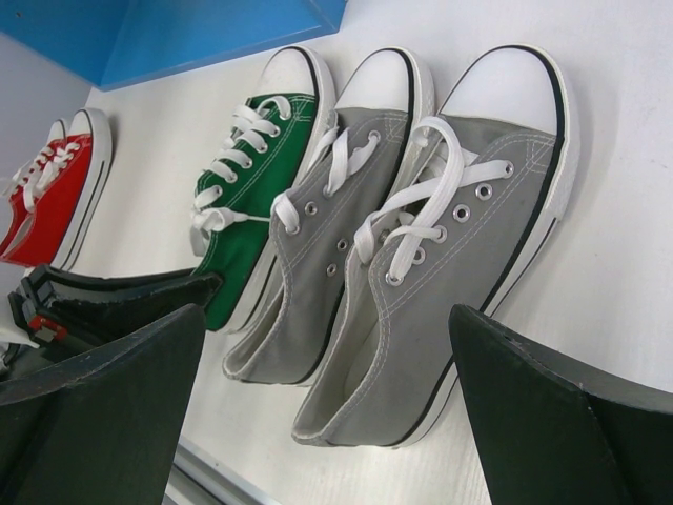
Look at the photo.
Depth reading at the spot at pixel x=37, y=79?
roughly 71.1 cm

For the spot at pixel x=370, y=323 and the spot at pixel x=94, y=101, which is farther from the camera?
the spot at pixel x=94, y=101

camera distance: the spot at pixel x=197, y=25 less than the spot at pixel x=653, y=210? (yes/no)
no

The spot at pixel x=44, y=396 — depth?
roughly 7.2 cm

i need the depth for the spot at pixel x=417, y=26
roughly 33.2 cm

